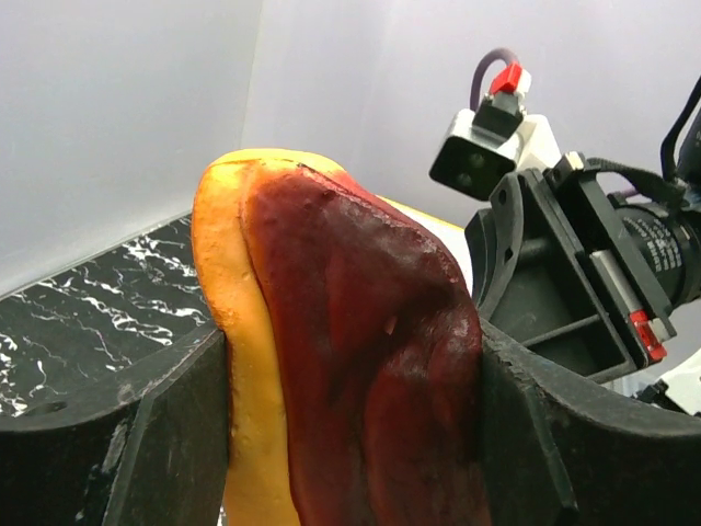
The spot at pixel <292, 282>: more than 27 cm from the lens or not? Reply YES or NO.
NO
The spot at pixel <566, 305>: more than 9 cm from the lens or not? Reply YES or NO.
YES
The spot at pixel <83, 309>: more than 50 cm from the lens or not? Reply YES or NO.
YES
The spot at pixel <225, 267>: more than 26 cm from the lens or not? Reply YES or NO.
NO
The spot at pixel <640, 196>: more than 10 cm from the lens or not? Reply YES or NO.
YES
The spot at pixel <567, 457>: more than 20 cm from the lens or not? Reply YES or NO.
NO
